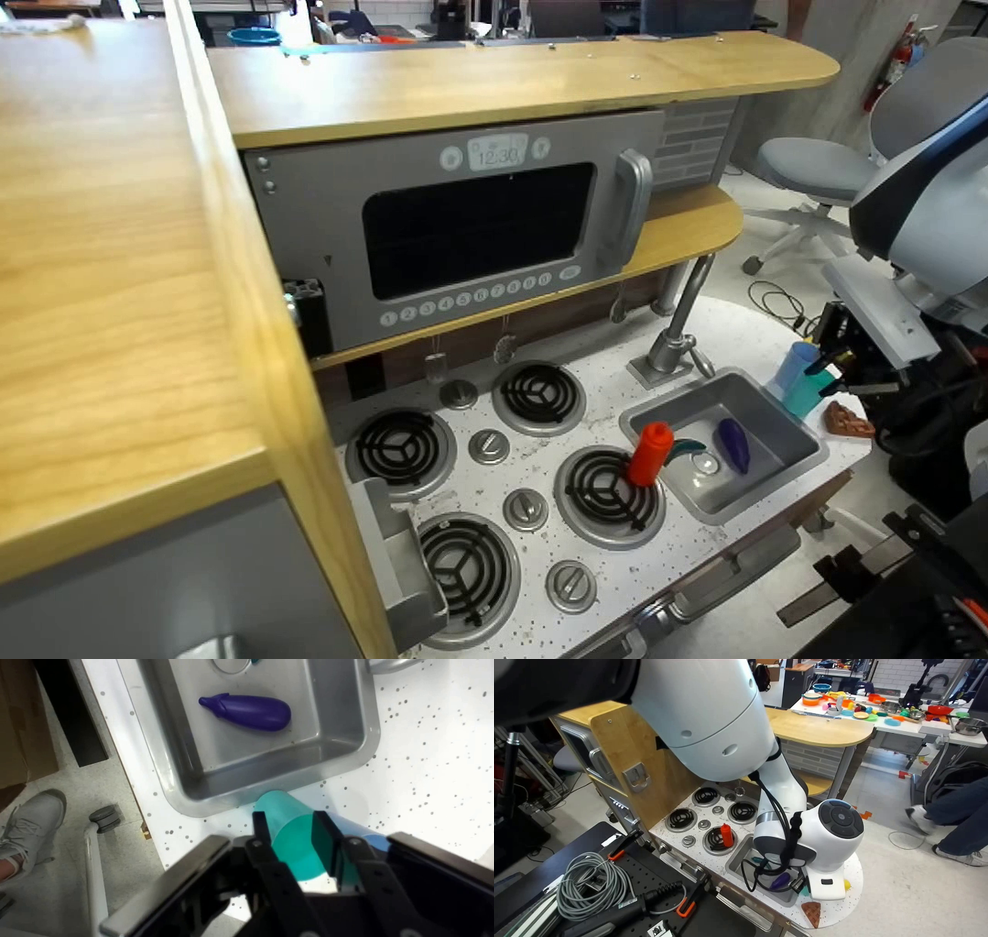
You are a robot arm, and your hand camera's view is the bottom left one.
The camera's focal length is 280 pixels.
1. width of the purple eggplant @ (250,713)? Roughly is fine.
27 millimeters
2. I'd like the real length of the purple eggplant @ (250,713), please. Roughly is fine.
84 millimeters
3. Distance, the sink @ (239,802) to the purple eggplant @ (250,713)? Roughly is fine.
85 millimeters
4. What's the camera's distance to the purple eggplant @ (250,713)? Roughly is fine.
252 millimeters
